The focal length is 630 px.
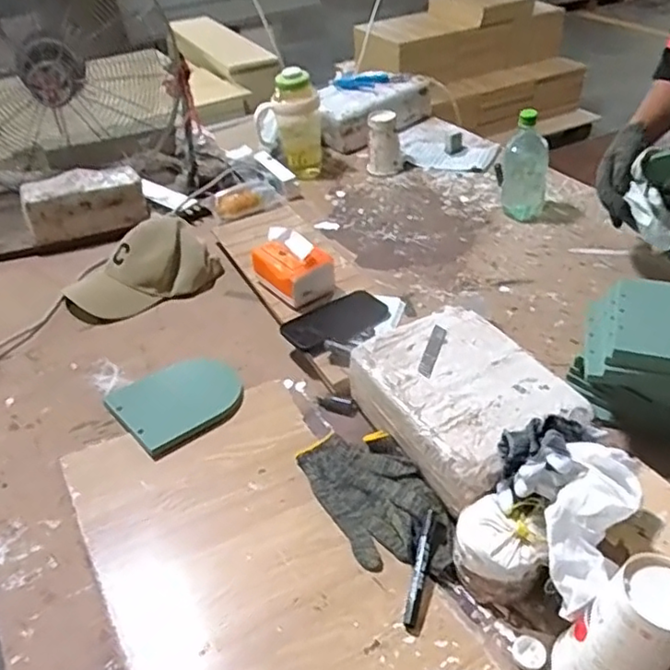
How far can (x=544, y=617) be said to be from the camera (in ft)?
2.129

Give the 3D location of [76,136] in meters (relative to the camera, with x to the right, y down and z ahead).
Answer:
(-0.593, -0.456, 1.441)

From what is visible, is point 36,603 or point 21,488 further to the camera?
point 21,488

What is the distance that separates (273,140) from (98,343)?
735mm

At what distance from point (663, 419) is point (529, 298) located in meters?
0.307

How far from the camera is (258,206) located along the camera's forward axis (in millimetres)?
1378

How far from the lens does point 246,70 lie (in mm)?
2316

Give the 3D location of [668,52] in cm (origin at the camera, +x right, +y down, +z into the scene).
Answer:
(62.4, -52.9, 117.3)

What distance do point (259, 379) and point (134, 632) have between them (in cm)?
43.1

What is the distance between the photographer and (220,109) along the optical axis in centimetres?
229.1

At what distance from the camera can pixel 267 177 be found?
143.8 centimetres

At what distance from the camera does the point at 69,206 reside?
125.0cm

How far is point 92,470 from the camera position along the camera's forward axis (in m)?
0.811

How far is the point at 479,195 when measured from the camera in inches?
53.47

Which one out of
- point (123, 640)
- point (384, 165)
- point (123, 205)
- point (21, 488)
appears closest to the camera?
point (123, 640)

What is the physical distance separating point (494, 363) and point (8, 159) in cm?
176.1

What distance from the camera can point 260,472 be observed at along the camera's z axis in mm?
805

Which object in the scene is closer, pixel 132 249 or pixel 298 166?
pixel 132 249

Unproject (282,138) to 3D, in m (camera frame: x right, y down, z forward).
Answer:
(-0.123, -0.459, 1.466)

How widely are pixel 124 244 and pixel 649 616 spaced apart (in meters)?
0.965

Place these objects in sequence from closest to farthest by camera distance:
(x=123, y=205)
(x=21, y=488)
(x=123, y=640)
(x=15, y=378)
(x=123, y=640)
(x=21, y=488)
(x=15, y=378)
(x=123, y=205)

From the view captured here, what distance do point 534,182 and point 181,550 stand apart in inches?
36.86

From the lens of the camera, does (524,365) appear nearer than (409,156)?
Yes
